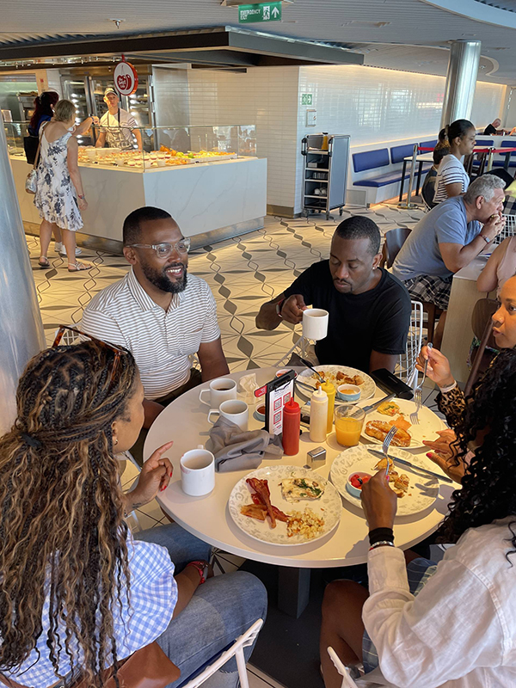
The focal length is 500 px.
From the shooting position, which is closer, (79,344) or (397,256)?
(79,344)

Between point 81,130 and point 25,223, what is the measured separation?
7.46 feet

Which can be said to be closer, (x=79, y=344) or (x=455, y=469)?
(x=79, y=344)

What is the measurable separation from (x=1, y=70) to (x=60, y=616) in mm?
12273

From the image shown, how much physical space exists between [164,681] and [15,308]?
1434 mm

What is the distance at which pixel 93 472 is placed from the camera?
969mm

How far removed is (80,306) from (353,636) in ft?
13.7

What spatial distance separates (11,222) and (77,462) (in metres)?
1.37

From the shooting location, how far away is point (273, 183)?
8898mm

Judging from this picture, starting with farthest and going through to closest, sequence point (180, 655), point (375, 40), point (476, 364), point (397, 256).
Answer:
point (375, 40)
point (397, 256)
point (476, 364)
point (180, 655)

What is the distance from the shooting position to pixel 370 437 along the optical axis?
1685 mm

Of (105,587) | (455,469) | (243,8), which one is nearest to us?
(105,587)

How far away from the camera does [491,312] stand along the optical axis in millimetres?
2771

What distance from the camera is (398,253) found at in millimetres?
3803

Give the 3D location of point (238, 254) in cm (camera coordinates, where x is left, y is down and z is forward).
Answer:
(26, -118, 662)

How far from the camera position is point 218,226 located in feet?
22.8

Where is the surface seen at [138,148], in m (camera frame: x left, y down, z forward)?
(1.46, -2.40, 6.14)

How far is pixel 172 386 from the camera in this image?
2316 mm

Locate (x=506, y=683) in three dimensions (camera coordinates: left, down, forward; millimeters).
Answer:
(-446, 608, 897)

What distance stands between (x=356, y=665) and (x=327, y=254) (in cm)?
574

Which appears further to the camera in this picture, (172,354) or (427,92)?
(427,92)

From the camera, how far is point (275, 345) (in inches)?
162

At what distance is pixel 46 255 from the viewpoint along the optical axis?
634 centimetres
